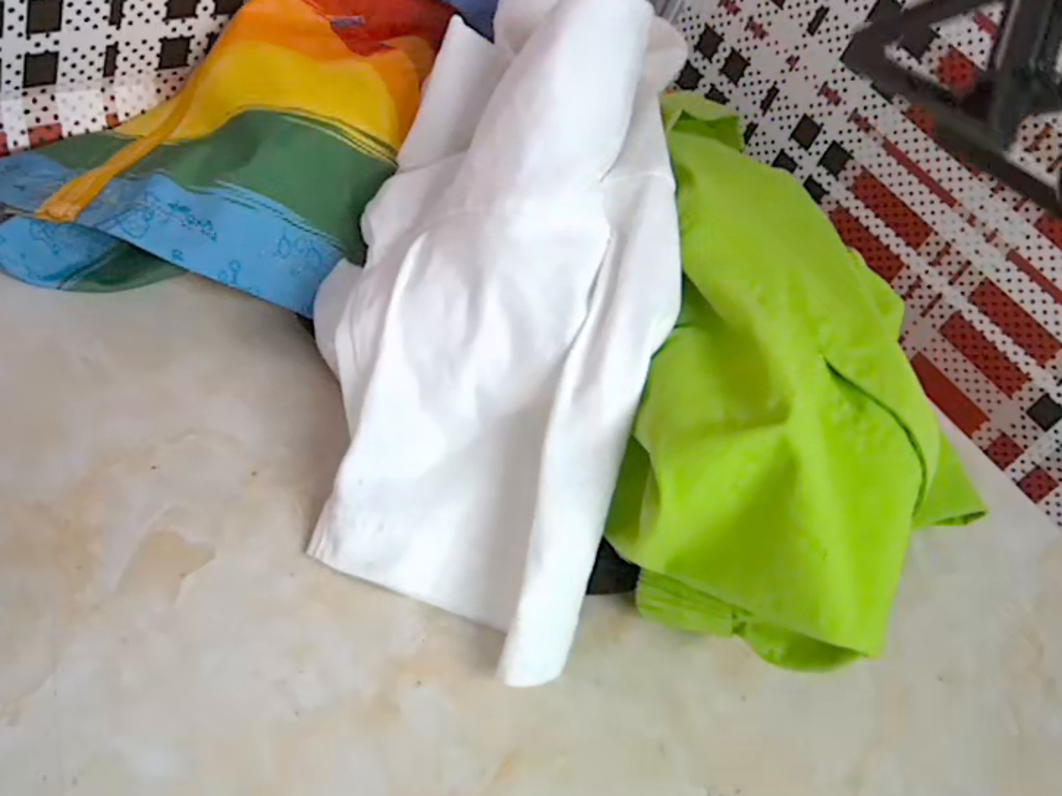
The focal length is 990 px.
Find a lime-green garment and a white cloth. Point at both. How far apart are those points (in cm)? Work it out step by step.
Lime-green garment: pixel (789, 463), depth ≈ 42.3 cm
White cloth: pixel (496, 323), depth ≈ 43.5 cm
Gap in the image plane ≈ 13.8 cm
Depth gap = 43.5 − 42.3 = 1.2 cm
Straight-line distance = √(gap in the image plane² + depth gap²) = √(13.8² + 1.2²) = 13.9 cm
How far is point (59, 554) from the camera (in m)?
0.407
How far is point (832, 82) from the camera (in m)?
0.740
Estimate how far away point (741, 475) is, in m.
0.428
